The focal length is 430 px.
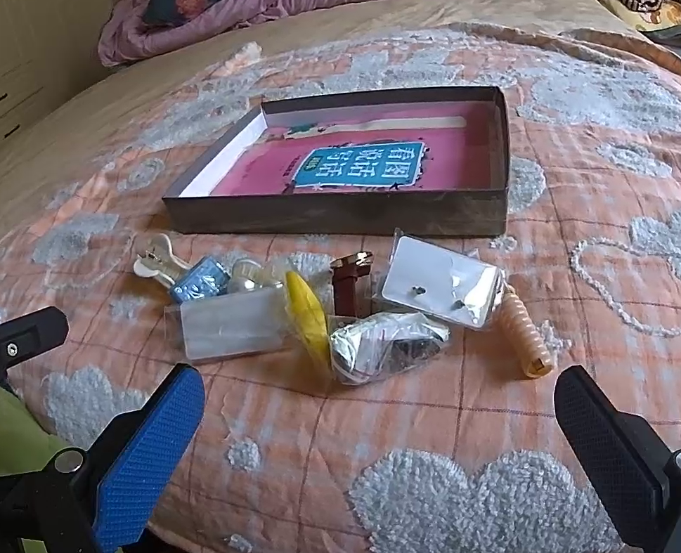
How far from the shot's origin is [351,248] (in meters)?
0.336

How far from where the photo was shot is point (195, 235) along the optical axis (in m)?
0.381

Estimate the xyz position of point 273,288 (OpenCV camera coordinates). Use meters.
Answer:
(-0.044, 0.008, 0.277)

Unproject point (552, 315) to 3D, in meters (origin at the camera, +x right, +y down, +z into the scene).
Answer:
(0.130, 0.025, 0.244)

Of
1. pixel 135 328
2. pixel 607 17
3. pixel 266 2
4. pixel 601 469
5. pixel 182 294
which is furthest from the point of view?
pixel 266 2

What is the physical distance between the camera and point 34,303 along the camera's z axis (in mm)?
385

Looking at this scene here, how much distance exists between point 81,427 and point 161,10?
1646 mm

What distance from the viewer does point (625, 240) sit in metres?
0.271

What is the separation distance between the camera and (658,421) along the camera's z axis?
0.177 meters

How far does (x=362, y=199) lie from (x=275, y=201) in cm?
7.2

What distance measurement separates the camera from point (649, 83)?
1.486 ft

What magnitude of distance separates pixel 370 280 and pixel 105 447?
9.74 inches

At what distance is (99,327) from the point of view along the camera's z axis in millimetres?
337

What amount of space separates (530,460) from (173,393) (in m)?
0.177

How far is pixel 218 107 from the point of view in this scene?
2.146 ft

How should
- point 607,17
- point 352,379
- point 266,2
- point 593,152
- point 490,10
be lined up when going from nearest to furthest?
point 352,379 → point 593,152 → point 607,17 → point 490,10 → point 266,2

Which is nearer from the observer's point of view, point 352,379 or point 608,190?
point 352,379

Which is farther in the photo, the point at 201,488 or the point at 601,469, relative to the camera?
the point at 201,488

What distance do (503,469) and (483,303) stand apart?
9.7 cm

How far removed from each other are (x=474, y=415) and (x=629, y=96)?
494 millimetres

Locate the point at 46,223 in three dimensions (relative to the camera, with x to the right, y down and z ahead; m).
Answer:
(-0.420, -0.067, 0.505)

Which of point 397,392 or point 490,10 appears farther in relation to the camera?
point 490,10

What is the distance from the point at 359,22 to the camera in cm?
106.7
